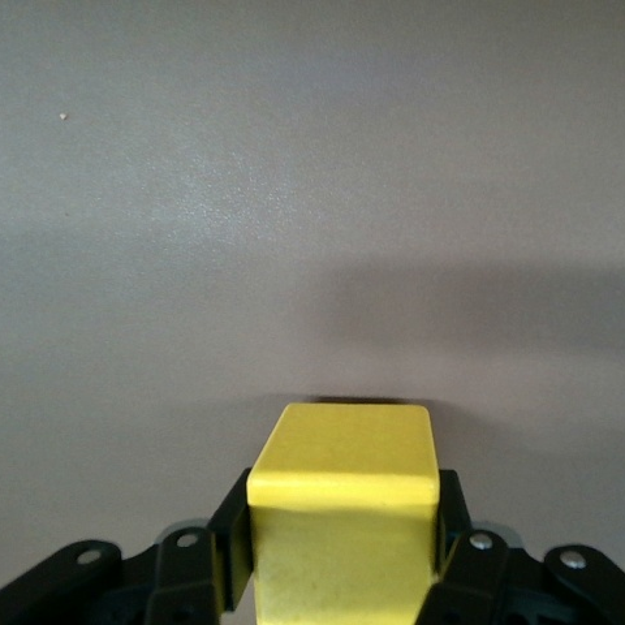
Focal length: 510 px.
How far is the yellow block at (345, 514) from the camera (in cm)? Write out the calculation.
True size: about 4.8 cm
Opposite edges: (250, 514), (435, 514)
Size in pixels = 435 - 250 = 185 px
Depth = focal length * true size / size in pixels = 510 * 4.8 / 185 = 13.2 cm
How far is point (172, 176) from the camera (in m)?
0.177
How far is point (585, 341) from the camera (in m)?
0.179
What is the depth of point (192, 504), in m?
0.195
